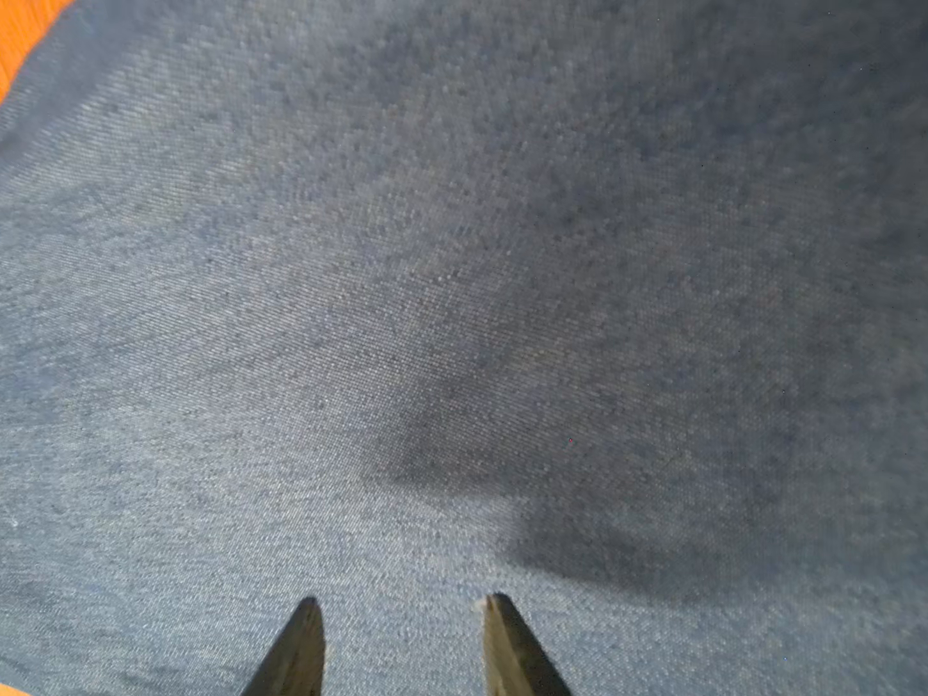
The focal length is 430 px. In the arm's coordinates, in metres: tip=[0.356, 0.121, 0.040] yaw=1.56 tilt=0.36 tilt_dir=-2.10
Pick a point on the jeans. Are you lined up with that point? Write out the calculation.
Jeans: pixel (397, 308)
Spot straight below the gripper: (430, 540)
Error right in the image ~ -0.010 m
Error up in the image ~ 0.060 m
Image right, in the arm's axes = (cos(yaw), sin(yaw)) = (cos(1.56), sin(1.56)) = (0.011, 1.000)
Image up, in the arm's axes = (-sin(yaw), cos(yaw)) = (-1.000, 0.011)
Move = error right * image right + error up * image up = -0.010 * (0.011, 1.000) + 0.060 * (-1.000, 0.011) = (-0.060, -0.009) m
Target = tip + move = (0.356, 0.121) + (-0.060, -0.009) = (0.296, 0.112) m
Distance to move = sqrt((-0.060)**2 + (-0.009)**2) = 0.061 m
Lined up (within 0.02 m)? 0.061 >= 0.02, so no
